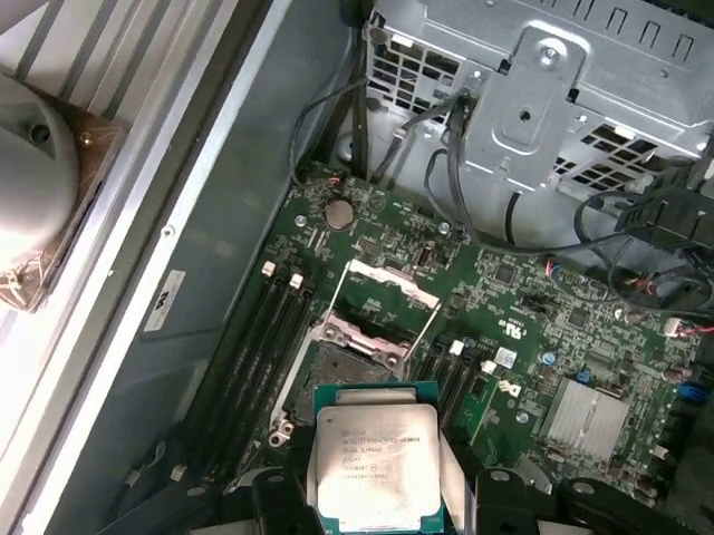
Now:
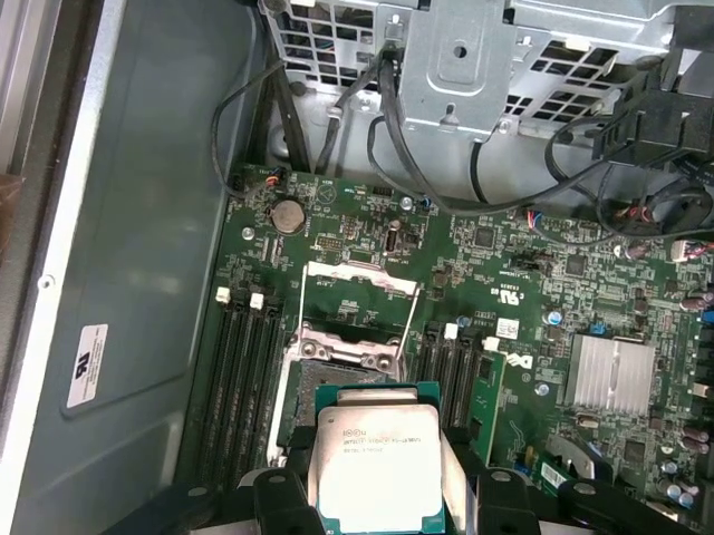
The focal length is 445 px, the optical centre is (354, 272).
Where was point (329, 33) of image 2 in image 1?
[416, 69]
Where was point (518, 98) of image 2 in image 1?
[563, 161]
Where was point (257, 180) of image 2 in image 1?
[319, 176]
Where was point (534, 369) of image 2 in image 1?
[520, 398]
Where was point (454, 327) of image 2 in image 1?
[460, 344]
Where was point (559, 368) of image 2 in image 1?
[541, 403]
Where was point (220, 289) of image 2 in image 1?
[267, 263]
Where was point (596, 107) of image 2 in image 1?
[629, 185]
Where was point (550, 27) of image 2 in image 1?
[605, 113]
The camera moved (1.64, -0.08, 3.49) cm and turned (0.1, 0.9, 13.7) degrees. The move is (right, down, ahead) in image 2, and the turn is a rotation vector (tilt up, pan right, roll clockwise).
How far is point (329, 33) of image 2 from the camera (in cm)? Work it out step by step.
Match in image 1: (416, 69)
Lens distortion: small
With the camera's turn undone = (416, 69) rotated by (-0.1, -0.9, -13.7) degrees = (359, 62)
Parallax in x = 359 - 329 = 30 px
Pixels from centre = 359 - 354 = 5 px
Depth = (focal length * move right - pixels from centre * move ahead) / parallax = (445 * 1.64 - 5 * 3.49) / 30 = (729.8 - 17.45) / 30 = 712.35 / 30 = 23.7 cm
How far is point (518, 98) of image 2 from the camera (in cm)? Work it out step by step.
Match in image 1: (563, 161)
Lens distortion: small
With the camera's turn undone = (563, 161) rotated by (-0.1, -0.9, -13.7) degrees = (523, 117)
Parallax in y = 117 - 98 = 19 px
Pixels from centre = 117 - 272 = -155 px
Depth = (focal length * move down - pixels from centre * move ahead) / parallax = (445 * (-0.08) - (-155) * 3.49) / 19 = (-35.6 - (-540.95)) / 19 = 505.35 / 19 = 26.6 cm
